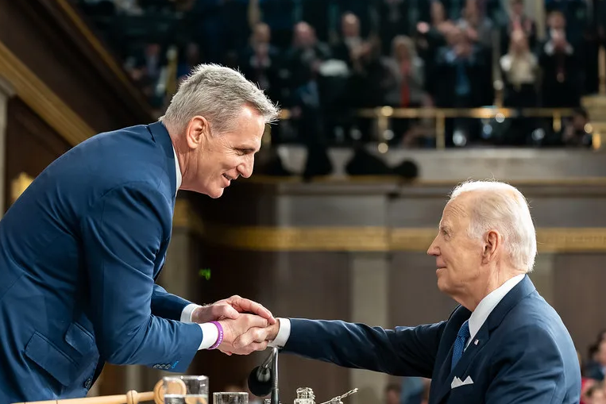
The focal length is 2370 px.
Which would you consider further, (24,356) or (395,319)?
(395,319)

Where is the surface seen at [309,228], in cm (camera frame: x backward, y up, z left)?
(-2610, -30, -7)

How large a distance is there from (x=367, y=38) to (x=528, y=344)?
24.0m

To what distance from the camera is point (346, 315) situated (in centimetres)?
2598

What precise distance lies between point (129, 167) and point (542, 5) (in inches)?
1315

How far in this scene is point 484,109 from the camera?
1041 inches

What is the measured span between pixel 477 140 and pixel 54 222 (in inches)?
836

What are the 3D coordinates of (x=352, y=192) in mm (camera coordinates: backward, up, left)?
(-25916, 104, -538)

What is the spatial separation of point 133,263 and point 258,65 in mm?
20907

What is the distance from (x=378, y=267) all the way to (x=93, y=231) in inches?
801

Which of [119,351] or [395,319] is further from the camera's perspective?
[395,319]

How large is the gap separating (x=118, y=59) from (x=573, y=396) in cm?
1613

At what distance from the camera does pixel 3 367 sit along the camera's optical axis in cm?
572

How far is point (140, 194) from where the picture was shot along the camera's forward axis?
573 centimetres

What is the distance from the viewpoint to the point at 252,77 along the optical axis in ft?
85.2

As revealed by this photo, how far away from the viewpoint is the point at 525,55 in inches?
1103

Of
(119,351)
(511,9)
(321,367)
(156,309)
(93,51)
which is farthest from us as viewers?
(511,9)

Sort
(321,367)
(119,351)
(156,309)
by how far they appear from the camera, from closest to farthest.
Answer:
(119,351)
(156,309)
(321,367)

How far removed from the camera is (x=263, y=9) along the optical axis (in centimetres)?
2911

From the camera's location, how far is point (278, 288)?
85.9 ft

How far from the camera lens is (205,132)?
6.27 metres

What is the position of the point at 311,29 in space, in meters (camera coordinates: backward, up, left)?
(-28.54, 2.07, -0.11)

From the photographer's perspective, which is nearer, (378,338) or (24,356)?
(24,356)
